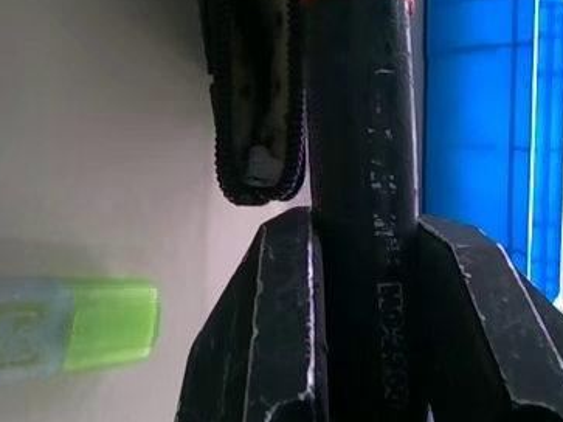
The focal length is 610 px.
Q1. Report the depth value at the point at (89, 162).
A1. It's 18.2 cm away.

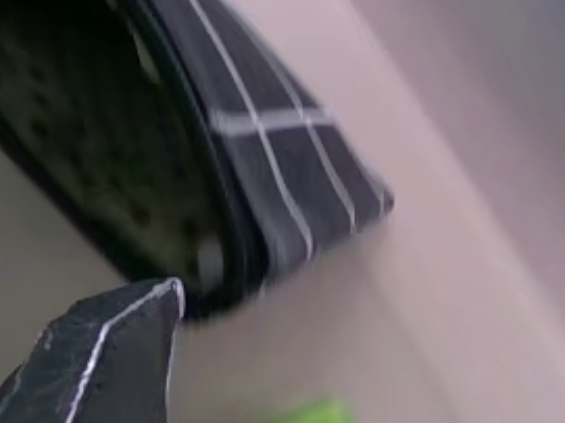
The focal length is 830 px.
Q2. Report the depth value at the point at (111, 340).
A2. It's 7.7 cm away.

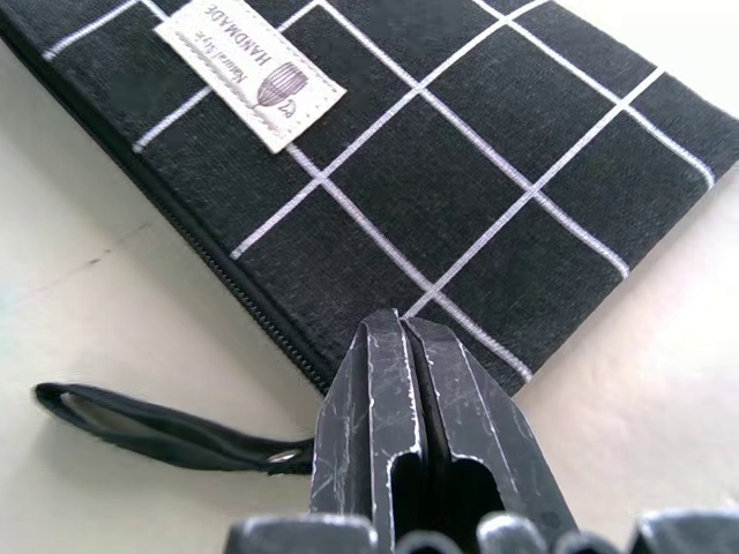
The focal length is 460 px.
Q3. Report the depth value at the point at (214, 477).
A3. It's 10.9 cm away.

